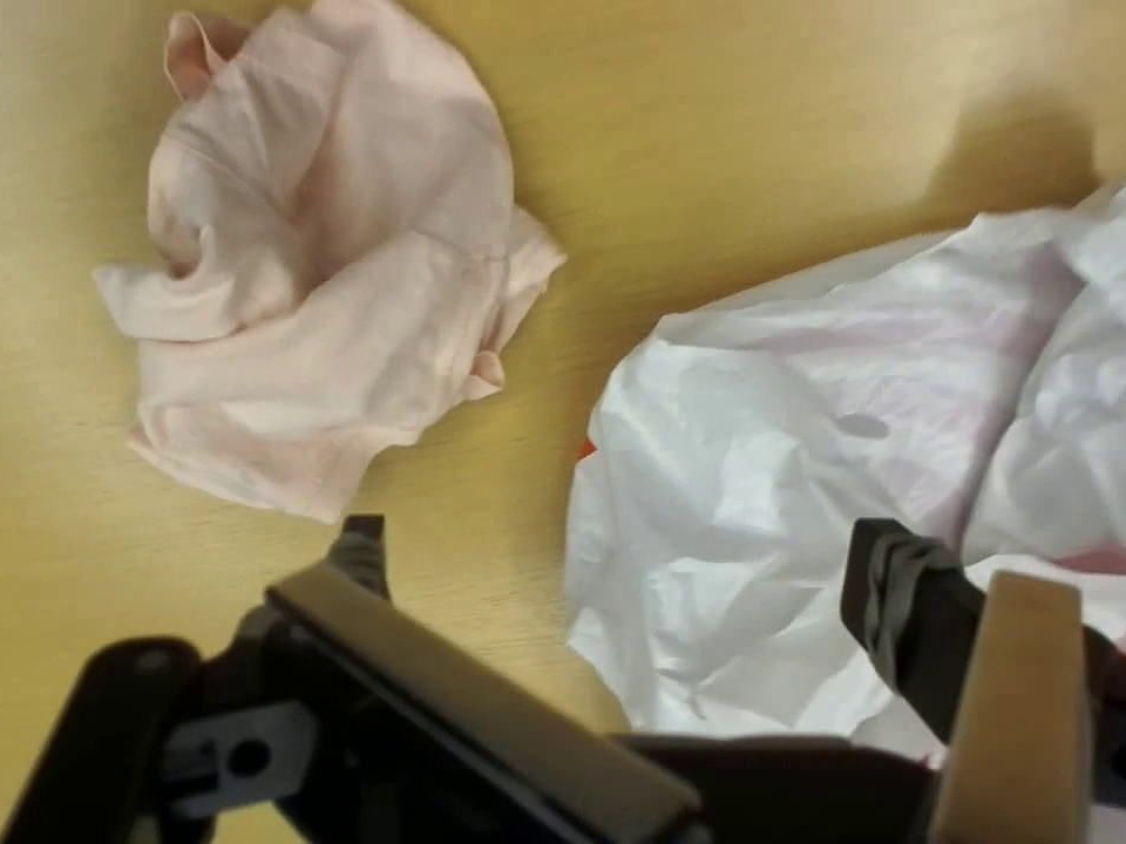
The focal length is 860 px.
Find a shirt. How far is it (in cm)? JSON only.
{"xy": [336, 258], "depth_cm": 41.9}
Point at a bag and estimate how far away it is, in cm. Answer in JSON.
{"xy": [734, 503], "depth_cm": 39.5}
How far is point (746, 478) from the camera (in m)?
0.393
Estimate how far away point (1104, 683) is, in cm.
11.1
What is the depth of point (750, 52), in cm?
36.3
